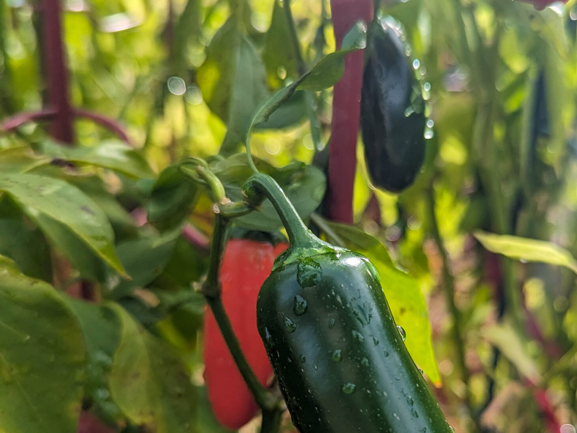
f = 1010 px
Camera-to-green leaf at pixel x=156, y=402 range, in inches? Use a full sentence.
The z-distance from the camera to the green leaf at pixel x=156, y=402 is 10.3 inches.

